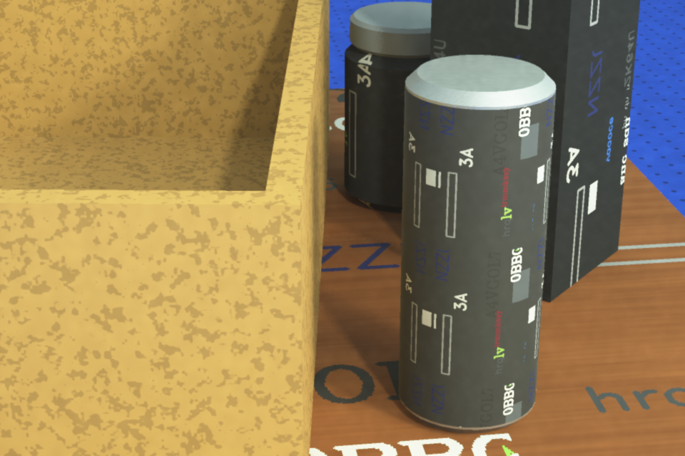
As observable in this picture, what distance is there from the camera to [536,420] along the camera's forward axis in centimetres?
52.5

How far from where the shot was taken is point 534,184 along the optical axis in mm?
480

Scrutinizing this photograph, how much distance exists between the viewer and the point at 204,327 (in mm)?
424

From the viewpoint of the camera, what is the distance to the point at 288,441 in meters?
0.44

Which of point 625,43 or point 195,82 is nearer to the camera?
point 625,43

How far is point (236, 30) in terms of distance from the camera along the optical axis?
0.79 meters

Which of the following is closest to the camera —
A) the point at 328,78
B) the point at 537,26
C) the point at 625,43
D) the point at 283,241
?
the point at 283,241

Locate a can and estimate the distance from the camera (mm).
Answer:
[474, 239], 480 mm

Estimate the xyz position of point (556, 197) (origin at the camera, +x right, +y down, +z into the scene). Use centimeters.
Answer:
(9.3, -1.3, 59.7)

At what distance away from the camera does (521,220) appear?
482mm

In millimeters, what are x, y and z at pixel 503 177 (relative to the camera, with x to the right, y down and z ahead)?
(55, -18, 472)

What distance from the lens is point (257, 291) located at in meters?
0.42

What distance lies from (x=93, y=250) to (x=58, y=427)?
64 millimetres

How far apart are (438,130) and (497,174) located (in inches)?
1.01

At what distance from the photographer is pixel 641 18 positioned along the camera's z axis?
407.4 centimetres

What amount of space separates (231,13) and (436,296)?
0.34m

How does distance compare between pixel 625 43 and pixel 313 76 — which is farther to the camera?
pixel 625 43

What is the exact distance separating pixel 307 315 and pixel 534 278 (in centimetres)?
8.5
